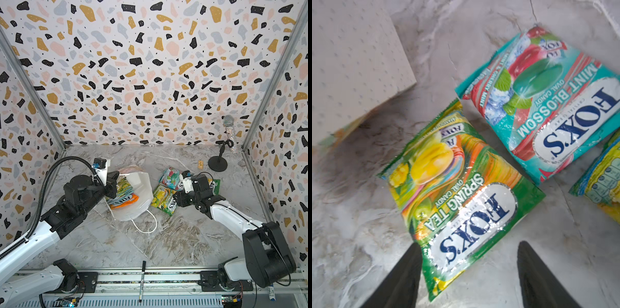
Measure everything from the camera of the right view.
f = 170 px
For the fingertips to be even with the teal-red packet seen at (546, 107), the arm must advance 4.2 inches.
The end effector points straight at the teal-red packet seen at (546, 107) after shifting 3.0 inches right and 2.0 inches up.
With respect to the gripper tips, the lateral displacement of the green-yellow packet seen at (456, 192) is 0.4 inches left.
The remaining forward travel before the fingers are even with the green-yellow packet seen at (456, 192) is 3.1 inches.
